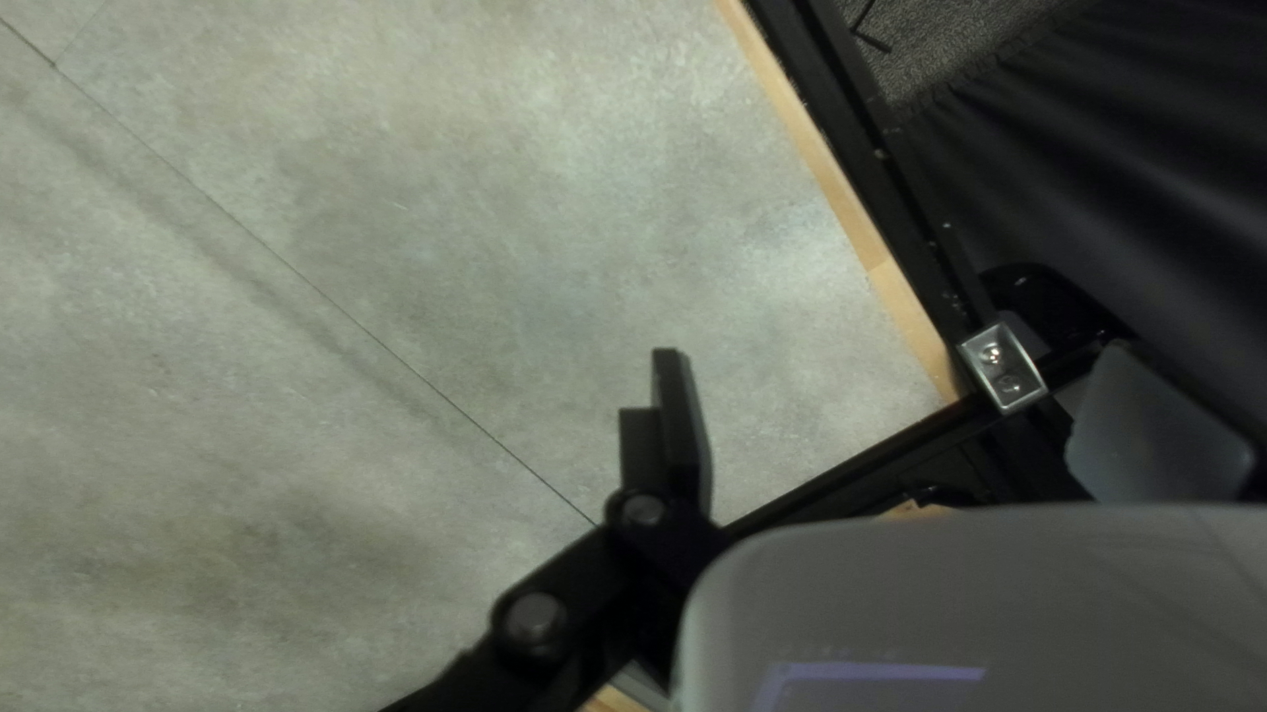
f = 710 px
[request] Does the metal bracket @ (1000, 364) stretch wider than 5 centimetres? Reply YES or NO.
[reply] NO
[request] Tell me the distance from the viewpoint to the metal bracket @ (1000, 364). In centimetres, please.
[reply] 28.2 centimetres
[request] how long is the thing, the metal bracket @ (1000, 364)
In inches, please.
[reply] 1.3 inches
